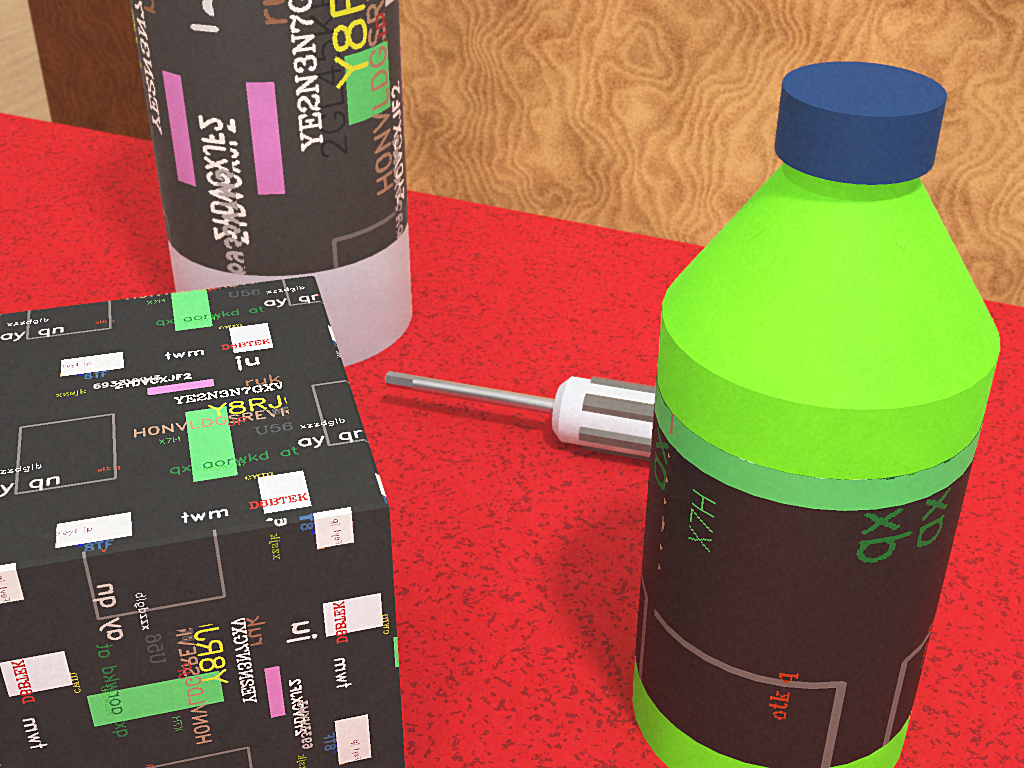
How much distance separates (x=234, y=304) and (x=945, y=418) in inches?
6.40

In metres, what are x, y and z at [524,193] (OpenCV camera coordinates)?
(0.008, -0.118, 0.793)

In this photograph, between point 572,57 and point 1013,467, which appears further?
point 572,57

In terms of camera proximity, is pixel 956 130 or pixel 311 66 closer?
pixel 311 66

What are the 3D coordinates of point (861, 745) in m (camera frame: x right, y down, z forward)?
(0.079, 0.082, 0.290)

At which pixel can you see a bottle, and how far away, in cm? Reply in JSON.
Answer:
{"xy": [811, 443], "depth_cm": 24.2}

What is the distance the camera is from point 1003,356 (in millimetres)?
471

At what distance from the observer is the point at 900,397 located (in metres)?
0.24

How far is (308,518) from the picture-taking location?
0.778 feet

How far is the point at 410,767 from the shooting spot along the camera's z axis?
0.31 meters

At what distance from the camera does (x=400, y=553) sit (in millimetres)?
376

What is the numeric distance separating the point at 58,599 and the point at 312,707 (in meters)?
0.06

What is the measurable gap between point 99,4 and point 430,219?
148.7cm

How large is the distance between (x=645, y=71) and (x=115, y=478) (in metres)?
0.53

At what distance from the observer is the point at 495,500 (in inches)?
15.63

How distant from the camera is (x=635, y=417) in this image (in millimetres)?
402

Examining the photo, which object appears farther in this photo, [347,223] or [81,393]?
[347,223]

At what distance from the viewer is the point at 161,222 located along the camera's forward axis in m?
0.56
